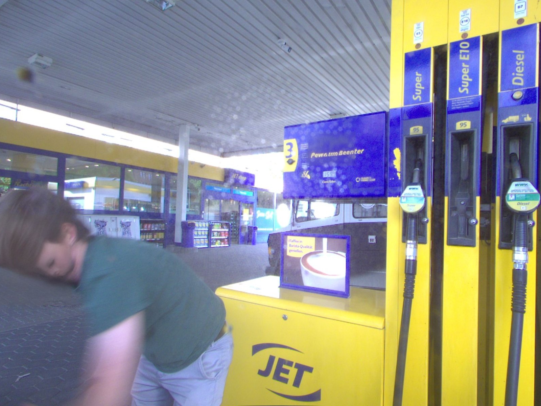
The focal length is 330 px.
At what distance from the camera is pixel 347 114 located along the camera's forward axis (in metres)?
1.36

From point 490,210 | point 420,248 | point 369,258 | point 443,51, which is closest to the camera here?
point 490,210

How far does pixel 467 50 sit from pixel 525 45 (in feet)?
0.52

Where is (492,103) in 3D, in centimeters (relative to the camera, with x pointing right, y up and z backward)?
(84, 36, -122)

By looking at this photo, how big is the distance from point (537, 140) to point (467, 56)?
42 cm

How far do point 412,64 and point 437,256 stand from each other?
4211 mm

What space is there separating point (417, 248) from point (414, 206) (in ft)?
13.8

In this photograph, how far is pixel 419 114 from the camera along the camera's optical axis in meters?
1.13

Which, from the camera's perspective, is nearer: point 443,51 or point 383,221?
point 443,51

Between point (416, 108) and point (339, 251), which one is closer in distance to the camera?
point (416, 108)

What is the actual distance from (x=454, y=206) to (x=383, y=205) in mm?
251

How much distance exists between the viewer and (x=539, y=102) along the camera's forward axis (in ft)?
3.74

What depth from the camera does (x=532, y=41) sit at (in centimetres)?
99

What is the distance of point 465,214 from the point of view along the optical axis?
3.77 feet

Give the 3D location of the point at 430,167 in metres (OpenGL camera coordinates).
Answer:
(0.65, 0.13, -1.31)

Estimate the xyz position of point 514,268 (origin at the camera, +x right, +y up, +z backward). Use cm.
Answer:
(319, -82, -417)

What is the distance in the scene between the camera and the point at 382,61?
1168 millimetres

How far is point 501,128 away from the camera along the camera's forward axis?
1.06m

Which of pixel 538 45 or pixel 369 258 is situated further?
pixel 369 258

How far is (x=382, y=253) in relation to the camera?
17.0ft

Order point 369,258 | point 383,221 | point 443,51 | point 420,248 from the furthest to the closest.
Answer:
point 369,258, point 420,248, point 383,221, point 443,51

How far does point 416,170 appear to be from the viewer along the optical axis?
133cm

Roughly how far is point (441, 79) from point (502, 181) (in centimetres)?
38
